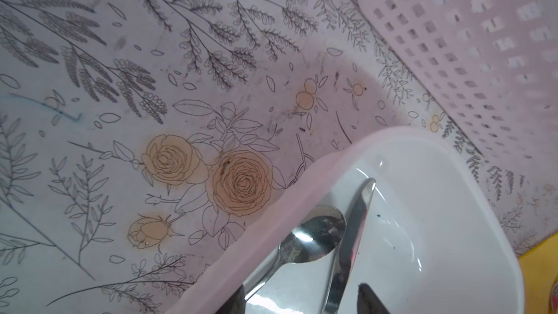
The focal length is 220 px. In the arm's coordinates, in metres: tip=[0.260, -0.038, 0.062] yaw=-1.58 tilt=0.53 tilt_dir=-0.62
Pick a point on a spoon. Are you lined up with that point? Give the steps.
Spoon: at (314, 237)
Where the gripper would land: (275, 252)
Offset right in the image: about 0.024 m
Offset up in the image: about 0.009 m
Image right, in the arm's axes = (cos(yaw), sin(yaw)) = (cos(-1.58), sin(-1.58)) = (-0.009, -1.000)
Image up, in the arm's axes = (-sin(yaw), cos(yaw)) = (1.000, -0.009)
Move = offset right * image right + offset up * image up = 0.024 * (-0.009, -1.000) + 0.009 * (1.000, -0.009) = (0.009, -0.024) m
Goal = tip + move = (0.260, -0.038) + (0.009, -0.024) = (0.269, -0.062) m
Length of the move = sqrt(0.009^2 + (-0.024)^2) = 0.026 m
Lined up (within 0.02 m)? 0.026 >= 0.02, so no
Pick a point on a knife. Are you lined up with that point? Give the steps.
Knife: at (349, 244)
Where the gripper would land: (275, 252)
Offset right in the image: about 0.053 m
Offset up in the image: about 0.000 m
Image right, in the arm's axes = (cos(yaw), sin(yaw)) = (cos(-1.58), sin(-1.58)) = (-0.009, -1.000)
Image up, in the arm's axes = (-sin(yaw), cos(yaw)) = (1.000, -0.009)
Move = offset right * image right + offset up * image up = 0.053 * (-0.009, -1.000) + 0.000 * (1.000, -0.009) = (0.000, -0.053) m
Goal = tip + move = (0.260, -0.038) + (0.000, -0.053) = (0.260, -0.091) m
Length of the move = sqrt(0.000^2 + (-0.053)^2) = 0.053 m
Lined up (within 0.02 m)? 0.053 >= 0.02, so no
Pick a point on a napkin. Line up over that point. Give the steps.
Napkin: at (545, 263)
Where the gripper would land: (275, 252)
Offset right in the image: about 0.312 m
Offset up in the image: about -0.052 m
Image right, in the arm's axes = (cos(yaw), sin(yaw)) = (cos(-1.58), sin(-1.58)) = (-0.009, -1.000)
Image up, in the arm's axes = (-sin(yaw), cos(yaw)) = (1.000, -0.009)
Move = offset right * image right + offset up * image up = 0.312 * (-0.009, -1.000) + (-0.052) * (1.000, -0.009) = (-0.055, -0.312) m
Goal = tip + move = (0.260, -0.038) + (-0.055, -0.312) = (0.205, -0.350) m
Length of the move = sqrt((-0.055)^2 + (-0.312)^2) = 0.317 m
Lined up before moving (within 0.02 m)? 0.317 >= 0.02, so no
